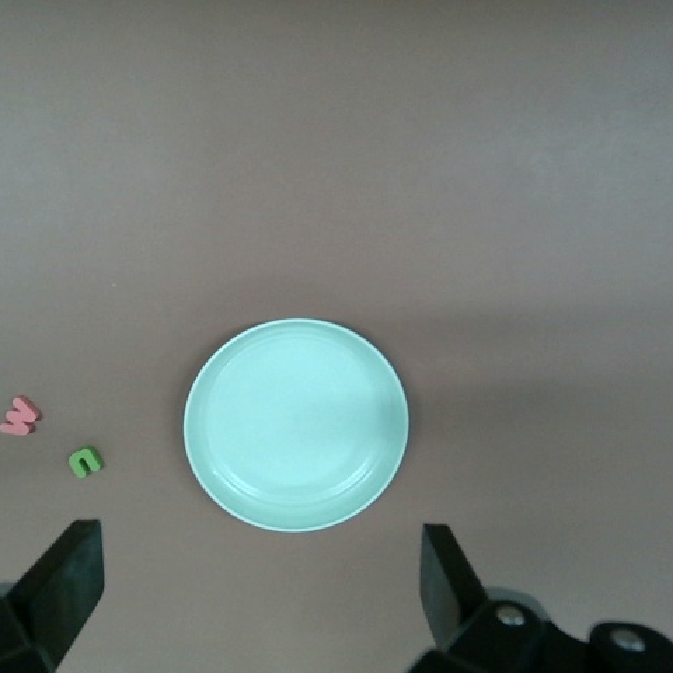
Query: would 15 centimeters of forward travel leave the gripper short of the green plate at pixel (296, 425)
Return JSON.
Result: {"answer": true}
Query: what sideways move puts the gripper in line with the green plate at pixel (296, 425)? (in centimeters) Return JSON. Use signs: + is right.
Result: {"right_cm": 1}
